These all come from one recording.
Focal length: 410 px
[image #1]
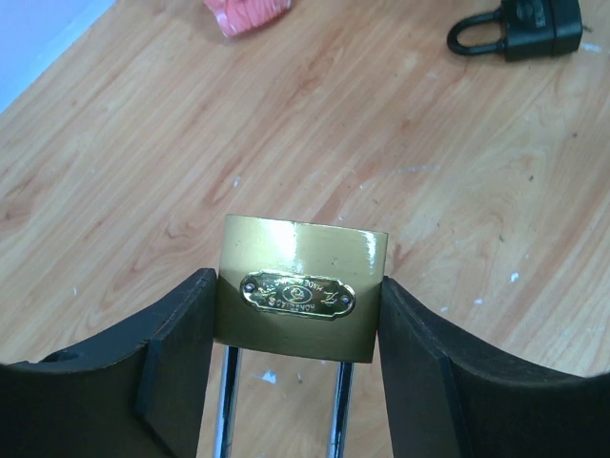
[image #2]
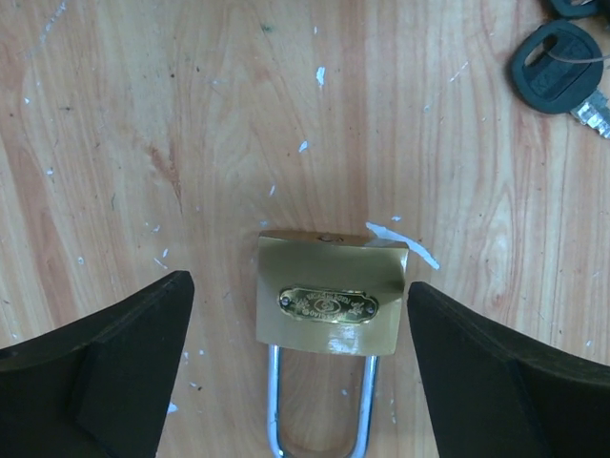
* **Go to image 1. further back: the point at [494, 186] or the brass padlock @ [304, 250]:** The point at [494, 186].
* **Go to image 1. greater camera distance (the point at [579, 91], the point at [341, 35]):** The point at [341, 35].
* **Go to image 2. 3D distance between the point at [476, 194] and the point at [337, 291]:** 6.4 centimeters.
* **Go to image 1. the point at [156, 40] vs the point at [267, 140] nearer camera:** The point at [267, 140].
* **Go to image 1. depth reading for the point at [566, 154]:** 27.5 centimeters.
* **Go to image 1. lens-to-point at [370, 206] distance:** 29.9 centimeters.
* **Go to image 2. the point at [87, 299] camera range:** 18.5 centimeters.
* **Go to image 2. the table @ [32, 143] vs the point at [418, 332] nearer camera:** The point at [418, 332].
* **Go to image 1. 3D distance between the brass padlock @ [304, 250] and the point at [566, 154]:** 23.0 centimeters.
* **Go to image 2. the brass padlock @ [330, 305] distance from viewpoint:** 15.7 centimeters.
